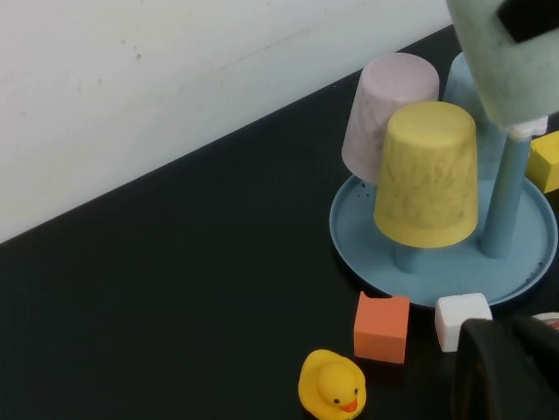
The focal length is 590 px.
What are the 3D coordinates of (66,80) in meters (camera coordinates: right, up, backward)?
(-0.182, 0.111, -0.512)

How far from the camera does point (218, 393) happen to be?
0.429 meters

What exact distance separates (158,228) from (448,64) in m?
0.428

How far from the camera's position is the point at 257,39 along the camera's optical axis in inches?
24.71

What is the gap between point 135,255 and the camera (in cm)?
53.6

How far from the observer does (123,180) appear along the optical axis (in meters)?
0.609

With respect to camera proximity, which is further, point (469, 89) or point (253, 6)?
point (253, 6)

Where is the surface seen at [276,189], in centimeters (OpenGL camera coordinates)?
(-0.3, 2.0, -59.4)

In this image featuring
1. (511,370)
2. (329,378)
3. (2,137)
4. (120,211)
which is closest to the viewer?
(511,370)

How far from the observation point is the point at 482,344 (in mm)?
101

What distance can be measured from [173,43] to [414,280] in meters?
0.310

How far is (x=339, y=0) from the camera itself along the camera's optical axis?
2.221ft

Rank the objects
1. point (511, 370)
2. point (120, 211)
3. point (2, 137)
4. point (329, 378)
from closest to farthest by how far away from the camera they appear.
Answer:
point (511, 370) → point (329, 378) → point (2, 137) → point (120, 211)

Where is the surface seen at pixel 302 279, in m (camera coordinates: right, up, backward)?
(0.020, -0.060, -0.505)

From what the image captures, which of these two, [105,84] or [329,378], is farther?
[105,84]

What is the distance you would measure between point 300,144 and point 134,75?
0.193 metres

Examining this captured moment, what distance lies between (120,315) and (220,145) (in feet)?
0.794

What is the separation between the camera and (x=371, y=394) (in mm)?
426

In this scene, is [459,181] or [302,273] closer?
[459,181]

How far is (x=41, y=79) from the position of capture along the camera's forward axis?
19.57 inches

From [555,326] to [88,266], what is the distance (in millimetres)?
388

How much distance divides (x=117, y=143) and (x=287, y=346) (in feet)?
0.875

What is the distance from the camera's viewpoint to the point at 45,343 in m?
0.469
